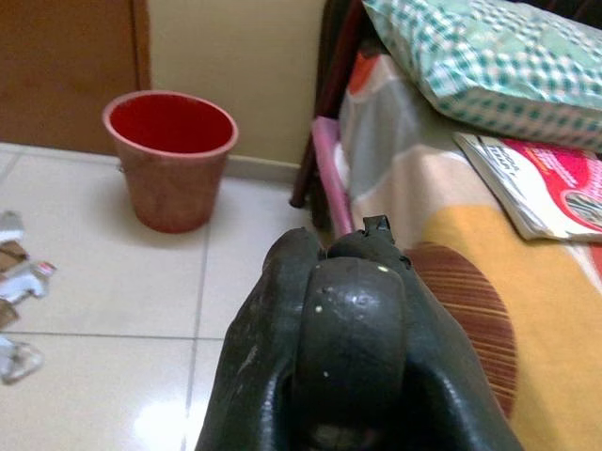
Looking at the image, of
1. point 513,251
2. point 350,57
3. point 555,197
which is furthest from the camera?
point 350,57

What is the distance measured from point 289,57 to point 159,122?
386 millimetres

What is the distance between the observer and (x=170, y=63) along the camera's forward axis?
100.5 centimetres

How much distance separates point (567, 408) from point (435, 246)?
0.215 metres

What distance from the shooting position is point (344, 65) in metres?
0.908

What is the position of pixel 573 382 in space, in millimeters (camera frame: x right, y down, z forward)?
(244, 148, 355)

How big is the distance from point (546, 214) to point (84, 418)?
2.762 feet

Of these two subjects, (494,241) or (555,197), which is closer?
(494,241)

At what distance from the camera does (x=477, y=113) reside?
0.562 metres

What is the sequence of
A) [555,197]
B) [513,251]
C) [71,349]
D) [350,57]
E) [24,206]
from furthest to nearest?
1. [24,206]
2. [350,57]
3. [71,349]
4. [555,197]
5. [513,251]

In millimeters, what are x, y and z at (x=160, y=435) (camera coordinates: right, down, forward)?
(-275, 406, 727)

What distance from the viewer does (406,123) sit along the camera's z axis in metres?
0.627

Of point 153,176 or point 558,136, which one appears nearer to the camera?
point 558,136

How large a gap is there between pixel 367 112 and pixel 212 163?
38.4 cm

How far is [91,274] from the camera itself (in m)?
0.917

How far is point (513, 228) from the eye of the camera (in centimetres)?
48.0

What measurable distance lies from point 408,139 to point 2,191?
1.051m

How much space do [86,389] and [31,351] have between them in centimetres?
13.9

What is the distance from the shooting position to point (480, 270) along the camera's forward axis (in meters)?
0.441

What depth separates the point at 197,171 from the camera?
2.968ft

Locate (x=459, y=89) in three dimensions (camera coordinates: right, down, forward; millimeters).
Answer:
(207, -176, 520)

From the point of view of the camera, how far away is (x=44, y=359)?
2.531ft

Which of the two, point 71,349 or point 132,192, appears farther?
point 132,192
